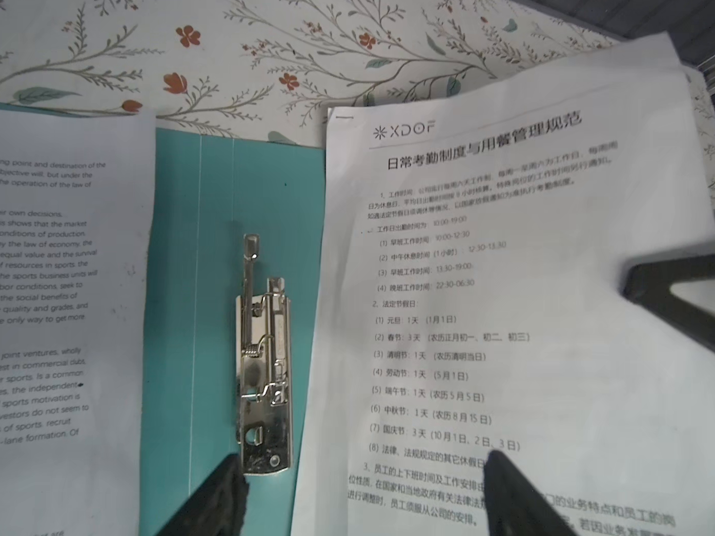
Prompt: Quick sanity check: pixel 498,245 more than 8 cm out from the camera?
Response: Yes

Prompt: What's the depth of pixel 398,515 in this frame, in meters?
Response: Roughly 0.192 m

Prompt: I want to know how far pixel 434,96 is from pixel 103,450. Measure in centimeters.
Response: Roughly 34.5 cm

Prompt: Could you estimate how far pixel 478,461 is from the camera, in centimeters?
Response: Roughly 17.8 cm

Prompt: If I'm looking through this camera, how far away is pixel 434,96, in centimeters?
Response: Roughly 32.4 cm

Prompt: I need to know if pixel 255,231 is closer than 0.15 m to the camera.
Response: No

